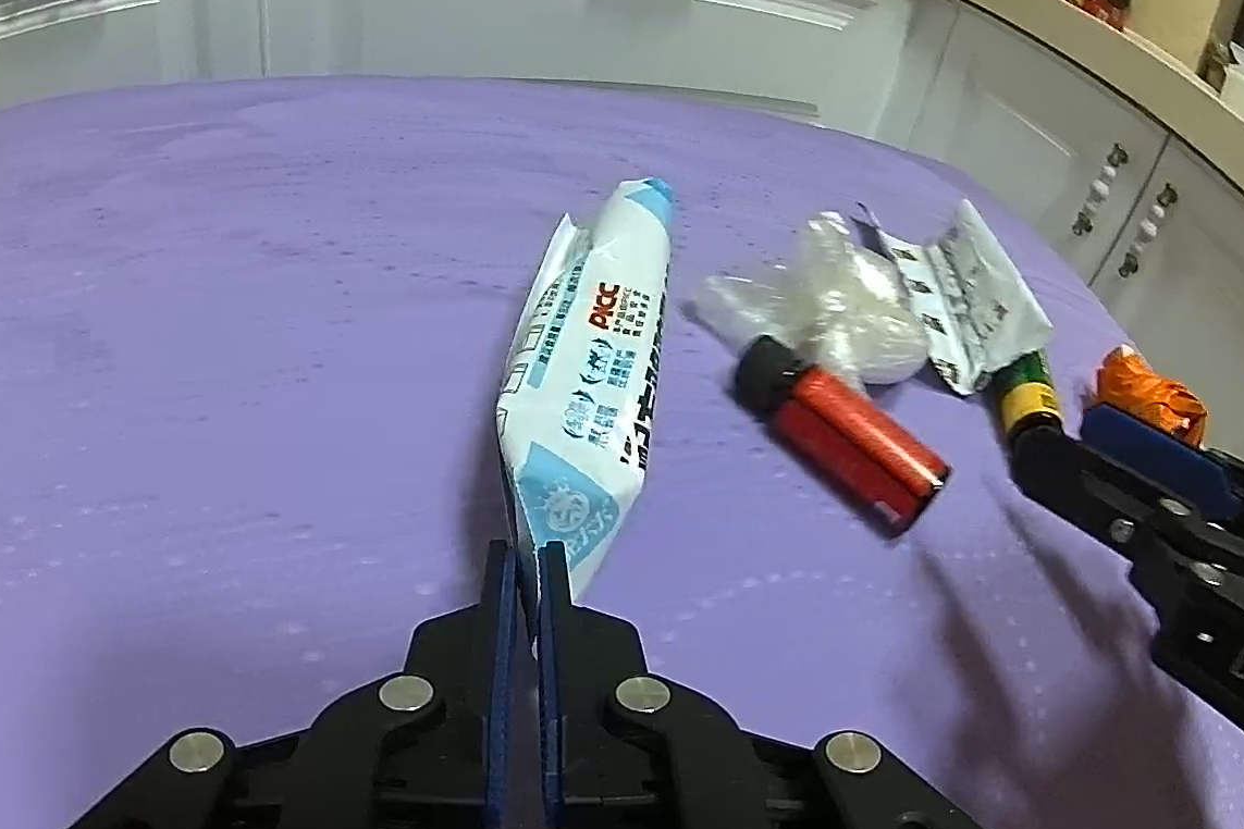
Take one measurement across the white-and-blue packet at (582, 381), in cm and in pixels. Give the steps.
Real size ≈ 3.4 cm
Opposite edges: (505, 373), (656, 390)
Size in the image = √((656 - 505)² + (390 - 373)²) = 152 px
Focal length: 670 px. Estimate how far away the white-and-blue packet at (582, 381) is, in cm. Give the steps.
Depth = focal length × real size / size in the image = 670 × 3.4 / 152 = 15.0 cm
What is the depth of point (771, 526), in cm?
17.0
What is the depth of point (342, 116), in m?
0.312
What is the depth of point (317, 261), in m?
0.226
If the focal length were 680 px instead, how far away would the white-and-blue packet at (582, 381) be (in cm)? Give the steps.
Depth = focal length × real size / size in the image = 680 × 3.4 / 152 = 15.2 cm
